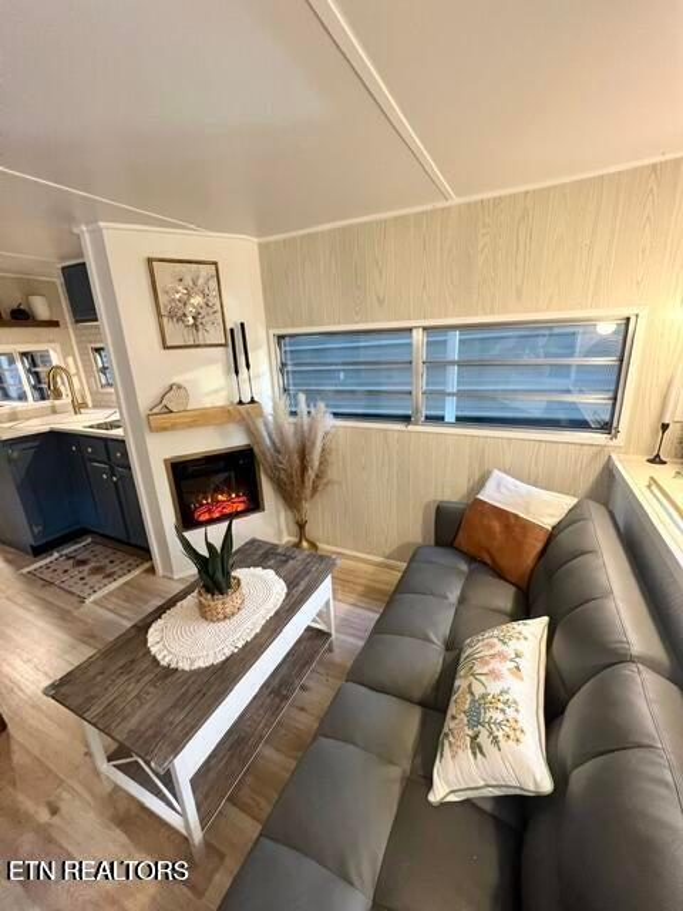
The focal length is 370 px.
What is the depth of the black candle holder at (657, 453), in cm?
176.0
